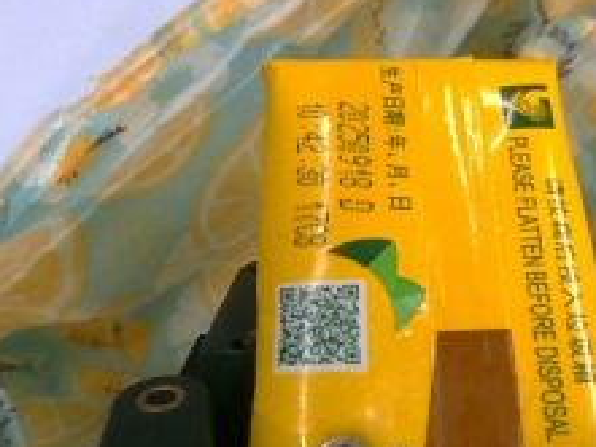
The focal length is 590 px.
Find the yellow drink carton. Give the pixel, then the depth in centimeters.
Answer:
(435, 332), 7.0 centimeters

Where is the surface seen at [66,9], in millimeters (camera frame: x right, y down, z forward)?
(-104, -97, 280)

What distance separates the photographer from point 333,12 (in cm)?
14.2

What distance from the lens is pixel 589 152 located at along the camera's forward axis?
162 mm

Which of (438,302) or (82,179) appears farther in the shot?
(82,179)

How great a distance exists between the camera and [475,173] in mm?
79

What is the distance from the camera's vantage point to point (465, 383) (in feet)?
0.22

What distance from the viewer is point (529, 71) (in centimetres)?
8.5

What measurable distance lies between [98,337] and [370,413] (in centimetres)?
15.3

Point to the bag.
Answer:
(103, 251)

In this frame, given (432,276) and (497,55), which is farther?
(497,55)

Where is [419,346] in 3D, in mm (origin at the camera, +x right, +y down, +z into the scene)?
(15, 15, 69)

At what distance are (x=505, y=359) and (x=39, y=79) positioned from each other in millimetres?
250

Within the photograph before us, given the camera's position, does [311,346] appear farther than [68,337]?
No

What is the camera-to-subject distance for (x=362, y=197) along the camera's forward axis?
78mm

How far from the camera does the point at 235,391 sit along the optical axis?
0.08 meters

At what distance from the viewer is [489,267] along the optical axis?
0.240 feet

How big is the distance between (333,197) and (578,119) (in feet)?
0.40

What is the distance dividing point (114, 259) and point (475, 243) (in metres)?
0.09
